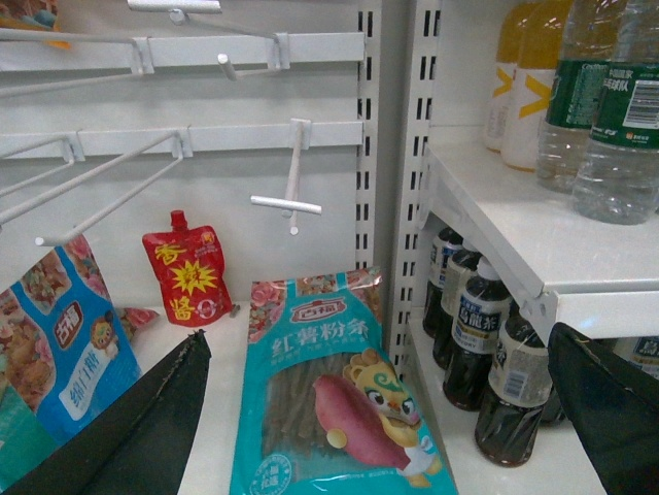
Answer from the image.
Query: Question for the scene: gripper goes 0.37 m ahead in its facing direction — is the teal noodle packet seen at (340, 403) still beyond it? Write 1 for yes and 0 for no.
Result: 0
